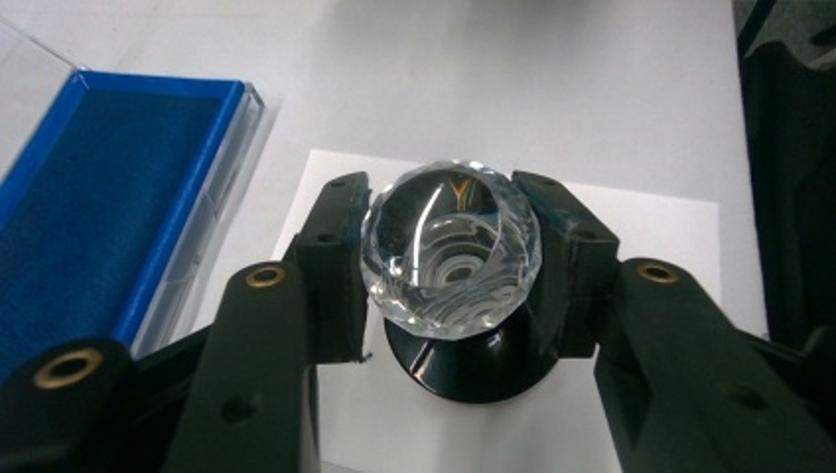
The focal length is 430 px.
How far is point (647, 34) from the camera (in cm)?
17.3
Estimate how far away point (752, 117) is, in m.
0.229
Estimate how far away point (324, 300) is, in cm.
8.1
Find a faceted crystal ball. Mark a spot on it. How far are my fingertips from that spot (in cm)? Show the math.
Where the fingertips would meet: at (437, 218), depth ≈ 10.8 cm
Faceted crystal ball: at (450, 257), depth ≈ 8.7 cm
Ahead = object depth − fingertip depth = 8.7 − 10.8 = -2.1 cm
Right of the fingertips ≈ 0.2 cm
Down from the fingertips ≈ 0.9 cm
Distance = √(ahead² + right² + down²) = √((-2.1)² + 0.2² + 0.9²) = 2.3 cm
